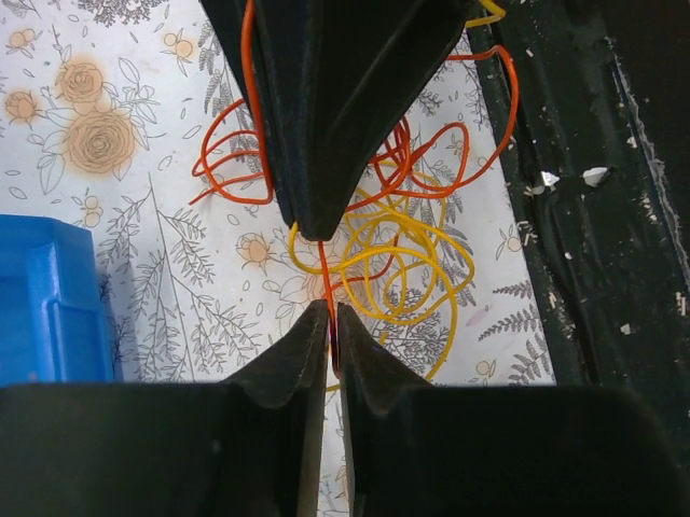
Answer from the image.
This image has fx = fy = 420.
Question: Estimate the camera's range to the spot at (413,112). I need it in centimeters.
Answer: 25.4 centimeters, roughly.

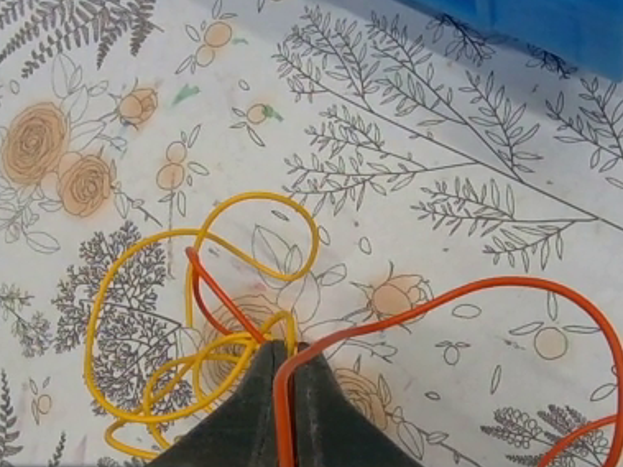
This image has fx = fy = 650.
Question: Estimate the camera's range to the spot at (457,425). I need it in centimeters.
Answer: 18.6 centimeters, roughly.

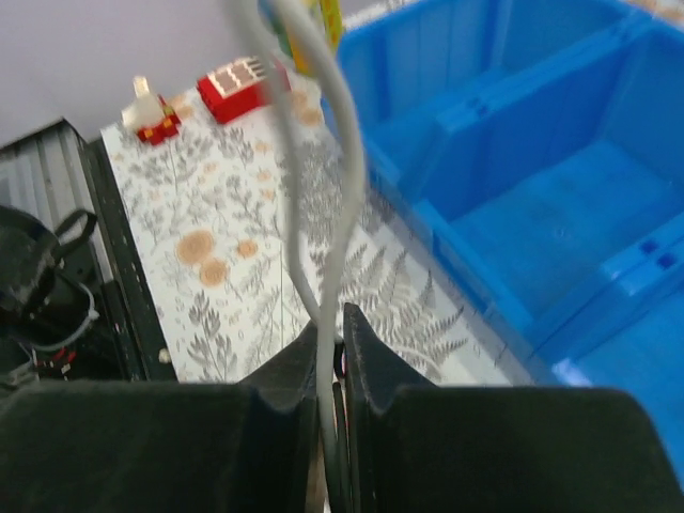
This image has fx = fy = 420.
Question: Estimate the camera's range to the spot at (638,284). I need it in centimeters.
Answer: 21.6 centimeters, roughly.

